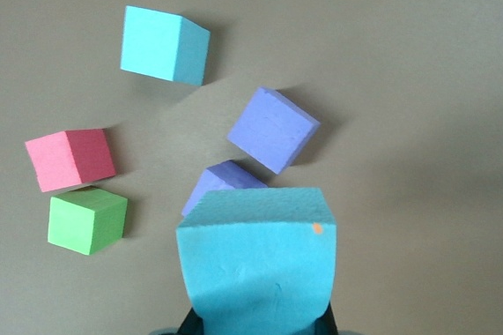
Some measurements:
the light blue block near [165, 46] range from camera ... 32.1 centimetres
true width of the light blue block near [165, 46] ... 5.9 centimetres
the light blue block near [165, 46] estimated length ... 8.2 centimetres
